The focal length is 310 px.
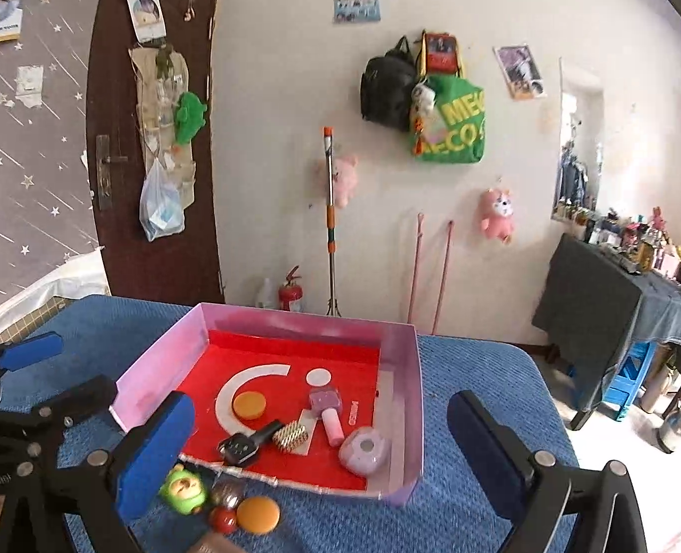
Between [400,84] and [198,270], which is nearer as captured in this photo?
[400,84]

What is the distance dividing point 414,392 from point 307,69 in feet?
4.56

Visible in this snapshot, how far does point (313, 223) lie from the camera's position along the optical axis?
4.790 feet

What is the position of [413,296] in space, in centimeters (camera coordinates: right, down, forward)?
(36.9, 9.4, 151.3)

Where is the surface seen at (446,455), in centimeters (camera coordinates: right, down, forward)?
(11.6, 18.5, 27.0)

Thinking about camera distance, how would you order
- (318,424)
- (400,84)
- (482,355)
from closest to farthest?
(318,424), (482,355), (400,84)

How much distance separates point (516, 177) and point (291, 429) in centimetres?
142.7

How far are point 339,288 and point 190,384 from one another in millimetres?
1241

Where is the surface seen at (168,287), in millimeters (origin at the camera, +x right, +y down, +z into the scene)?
(-740, 35, 1184)

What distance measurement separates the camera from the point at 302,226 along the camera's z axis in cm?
147.7

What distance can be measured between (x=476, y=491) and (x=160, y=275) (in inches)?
50.29

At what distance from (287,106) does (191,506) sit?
1456mm

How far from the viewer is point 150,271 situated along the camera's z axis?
1.05 meters

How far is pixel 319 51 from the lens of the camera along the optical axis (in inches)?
44.12

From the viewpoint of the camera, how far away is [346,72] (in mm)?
1153

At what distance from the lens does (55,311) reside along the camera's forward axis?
542 millimetres

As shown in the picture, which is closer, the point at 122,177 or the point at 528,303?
the point at 122,177

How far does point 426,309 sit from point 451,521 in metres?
1.38

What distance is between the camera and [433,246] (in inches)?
55.36

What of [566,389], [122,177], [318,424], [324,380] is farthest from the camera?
[566,389]

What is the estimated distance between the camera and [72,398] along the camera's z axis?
0.315 ft

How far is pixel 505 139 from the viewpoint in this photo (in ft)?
3.80

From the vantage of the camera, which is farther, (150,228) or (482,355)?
(150,228)
